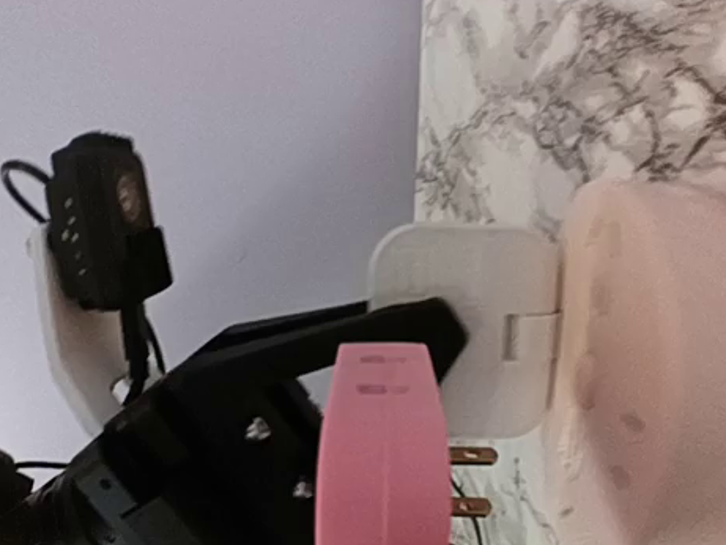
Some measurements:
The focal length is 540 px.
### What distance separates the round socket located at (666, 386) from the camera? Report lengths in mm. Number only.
90

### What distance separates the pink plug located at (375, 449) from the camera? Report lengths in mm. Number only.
65

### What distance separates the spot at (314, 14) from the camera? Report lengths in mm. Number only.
501

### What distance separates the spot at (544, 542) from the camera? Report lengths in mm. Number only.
213

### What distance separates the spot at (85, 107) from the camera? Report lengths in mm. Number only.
485

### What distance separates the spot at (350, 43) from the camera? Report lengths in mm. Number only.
511

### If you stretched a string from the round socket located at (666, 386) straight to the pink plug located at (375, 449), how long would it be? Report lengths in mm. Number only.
61

